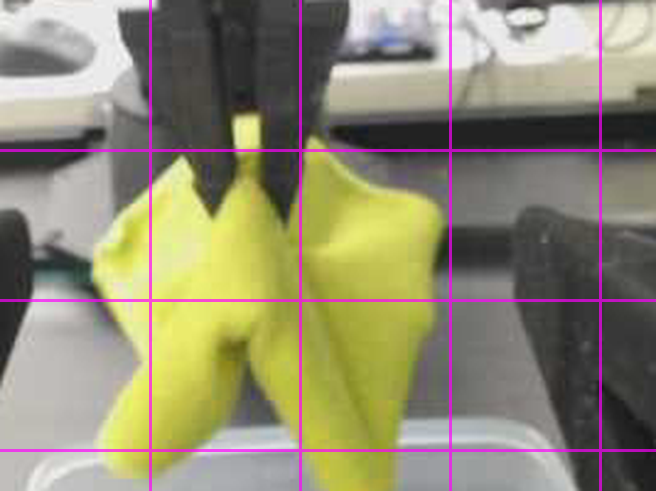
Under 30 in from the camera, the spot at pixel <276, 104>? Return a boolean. True
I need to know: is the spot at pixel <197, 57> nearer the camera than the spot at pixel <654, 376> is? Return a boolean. False
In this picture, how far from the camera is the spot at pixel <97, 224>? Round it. 33 in.
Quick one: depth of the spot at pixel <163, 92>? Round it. 17 in.
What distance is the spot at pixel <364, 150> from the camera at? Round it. 36 in.
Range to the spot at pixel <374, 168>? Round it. 35 in.
